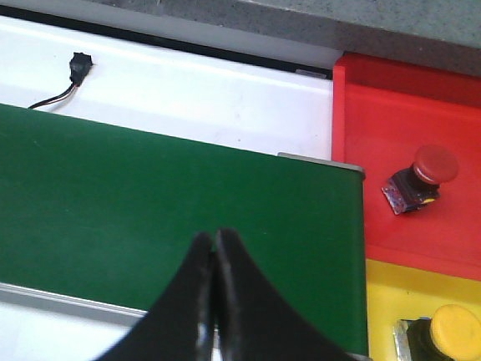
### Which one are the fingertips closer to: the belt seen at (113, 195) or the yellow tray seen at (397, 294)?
the belt

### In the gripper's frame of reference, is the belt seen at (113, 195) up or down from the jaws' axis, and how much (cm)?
down 7.9 cm

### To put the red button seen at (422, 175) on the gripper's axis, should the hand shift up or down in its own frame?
down

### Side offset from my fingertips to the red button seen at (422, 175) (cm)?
right 18.3 cm

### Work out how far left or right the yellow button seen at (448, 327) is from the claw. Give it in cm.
right 16.3 cm

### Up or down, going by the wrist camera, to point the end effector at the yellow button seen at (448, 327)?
down

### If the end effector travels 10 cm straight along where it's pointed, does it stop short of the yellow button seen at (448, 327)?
yes

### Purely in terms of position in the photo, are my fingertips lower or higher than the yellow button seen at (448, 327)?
higher

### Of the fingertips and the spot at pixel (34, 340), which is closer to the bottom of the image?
the spot at pixel (34, 340)

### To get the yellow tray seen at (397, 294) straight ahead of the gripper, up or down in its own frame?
down

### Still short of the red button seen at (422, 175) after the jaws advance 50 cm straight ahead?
no

